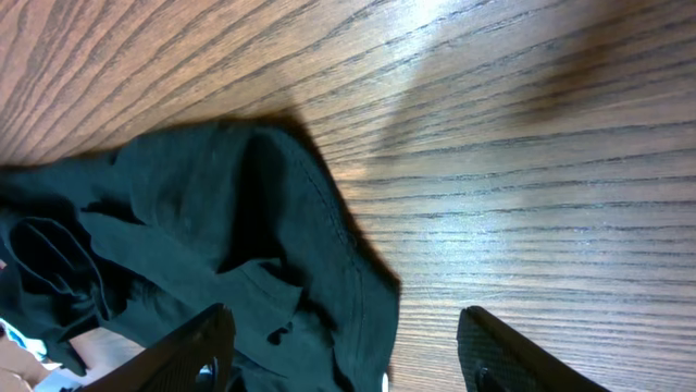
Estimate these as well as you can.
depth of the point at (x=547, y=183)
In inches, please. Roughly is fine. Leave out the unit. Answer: 5
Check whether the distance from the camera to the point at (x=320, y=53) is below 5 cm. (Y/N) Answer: N
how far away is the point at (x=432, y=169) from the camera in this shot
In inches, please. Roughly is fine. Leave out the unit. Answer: 5
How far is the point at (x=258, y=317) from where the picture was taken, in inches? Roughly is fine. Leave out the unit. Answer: 8
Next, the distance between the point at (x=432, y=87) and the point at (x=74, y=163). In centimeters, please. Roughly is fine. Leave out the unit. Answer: 26
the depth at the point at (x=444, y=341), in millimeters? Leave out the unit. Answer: 188
